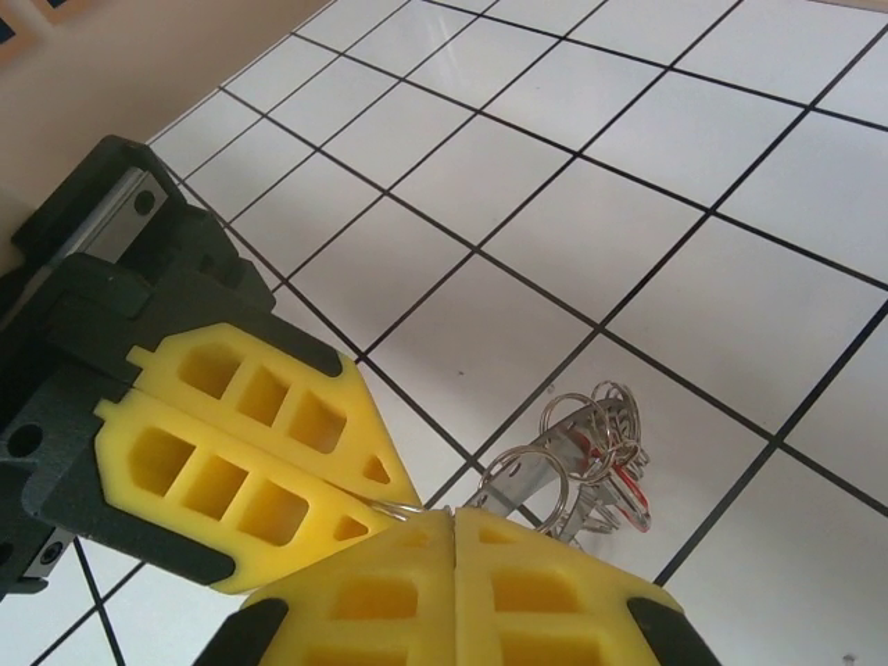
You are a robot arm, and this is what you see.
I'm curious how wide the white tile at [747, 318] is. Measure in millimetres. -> 93
